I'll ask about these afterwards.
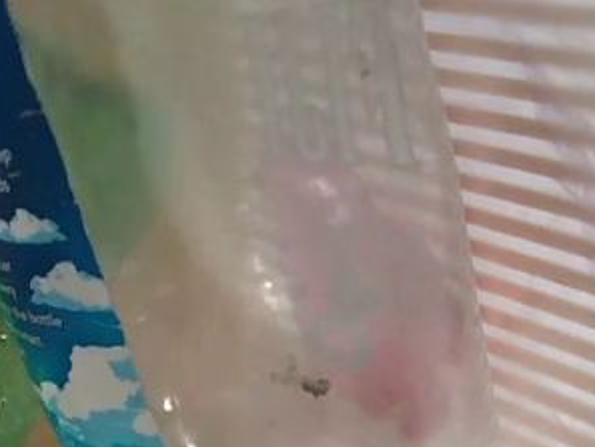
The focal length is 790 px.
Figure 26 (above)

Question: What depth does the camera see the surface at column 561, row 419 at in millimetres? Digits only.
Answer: 127

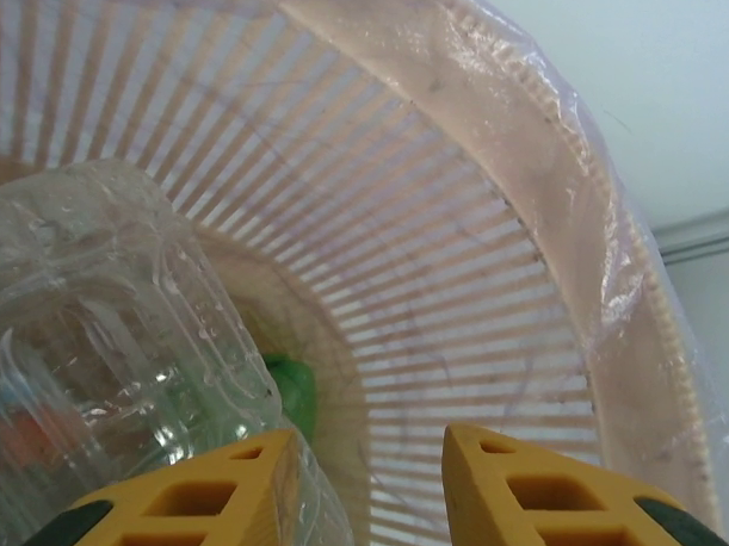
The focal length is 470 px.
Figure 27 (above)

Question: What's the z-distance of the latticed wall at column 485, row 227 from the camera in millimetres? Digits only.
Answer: 116

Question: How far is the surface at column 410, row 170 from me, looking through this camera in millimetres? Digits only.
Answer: 110

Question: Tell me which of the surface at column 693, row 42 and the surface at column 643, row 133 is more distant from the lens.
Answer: surface at column 643, row 133

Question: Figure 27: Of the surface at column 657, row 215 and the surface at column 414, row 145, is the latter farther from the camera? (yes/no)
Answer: no

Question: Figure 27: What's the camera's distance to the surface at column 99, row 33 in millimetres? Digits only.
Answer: 83

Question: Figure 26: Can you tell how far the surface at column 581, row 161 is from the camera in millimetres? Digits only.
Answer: 110

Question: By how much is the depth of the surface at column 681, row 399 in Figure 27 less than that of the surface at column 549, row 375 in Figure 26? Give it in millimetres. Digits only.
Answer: 26

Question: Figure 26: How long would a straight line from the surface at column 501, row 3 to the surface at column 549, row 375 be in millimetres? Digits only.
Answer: 58

